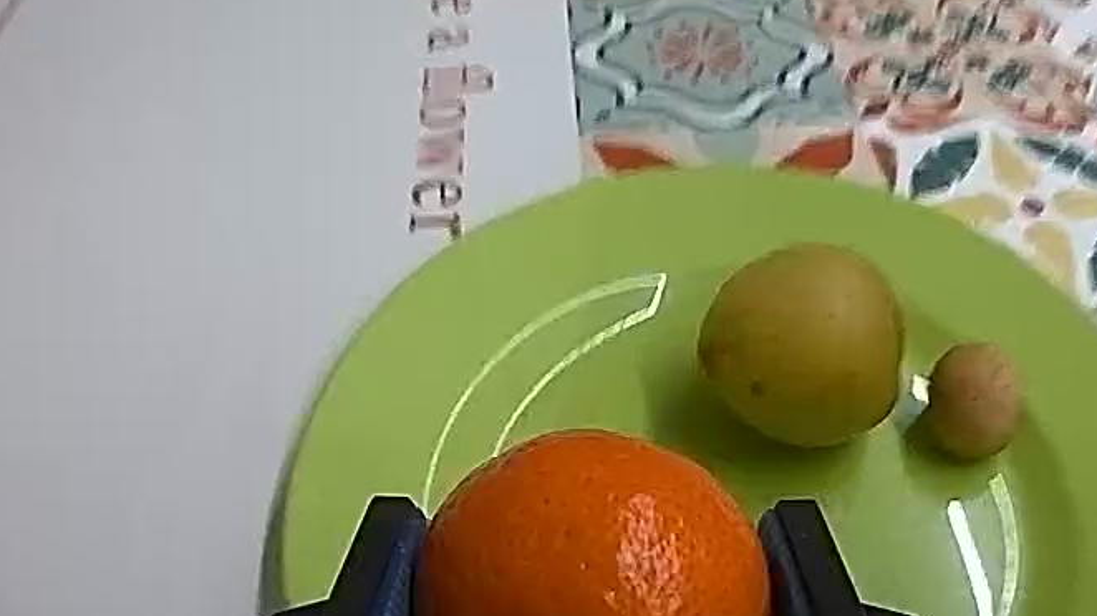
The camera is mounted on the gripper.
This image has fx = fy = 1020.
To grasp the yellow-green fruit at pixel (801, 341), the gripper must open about 47 mm.
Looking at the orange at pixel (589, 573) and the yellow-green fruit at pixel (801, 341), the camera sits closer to the orange.
